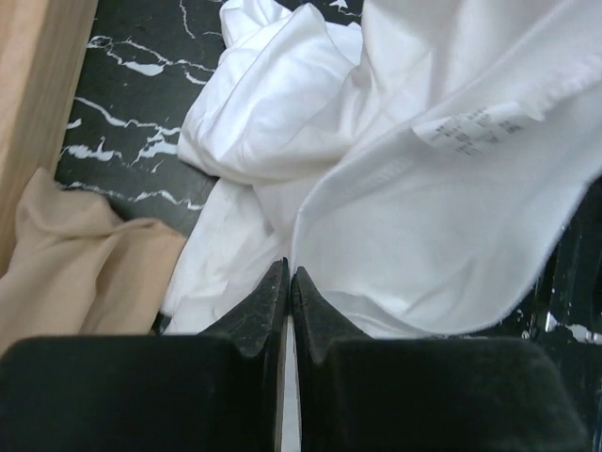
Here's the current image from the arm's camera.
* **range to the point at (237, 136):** 21.1 cm
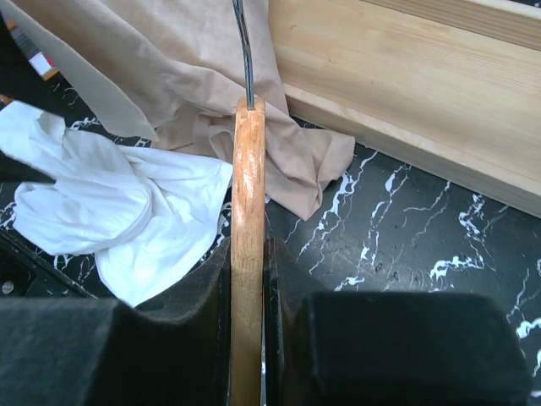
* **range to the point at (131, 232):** 45.5 cm
